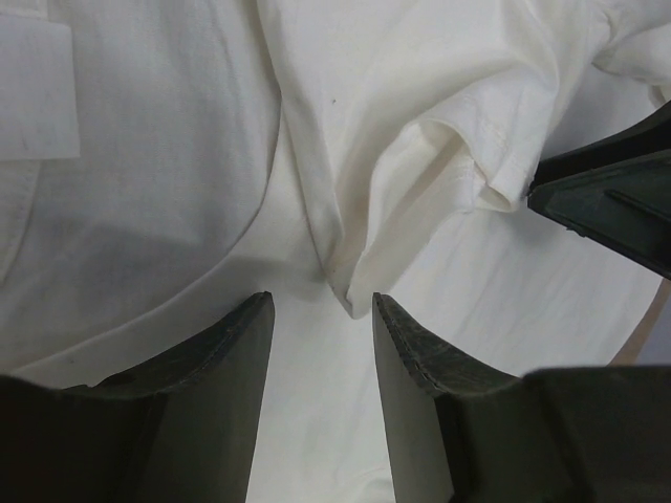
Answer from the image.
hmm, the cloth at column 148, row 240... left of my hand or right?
The answer is left.

